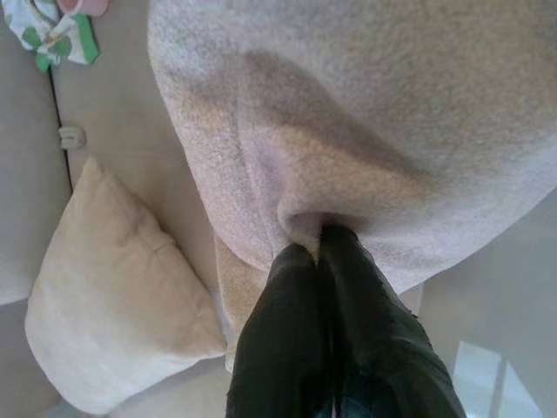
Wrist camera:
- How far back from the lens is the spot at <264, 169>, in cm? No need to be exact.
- 8 cm
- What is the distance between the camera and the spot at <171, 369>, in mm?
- 416 mm
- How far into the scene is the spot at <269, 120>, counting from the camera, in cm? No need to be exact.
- 7 cm
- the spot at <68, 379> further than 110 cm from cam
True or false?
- false
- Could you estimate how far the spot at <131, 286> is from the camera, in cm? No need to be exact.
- 42 cm
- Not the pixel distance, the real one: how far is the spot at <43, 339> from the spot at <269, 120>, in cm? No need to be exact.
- 72 cm
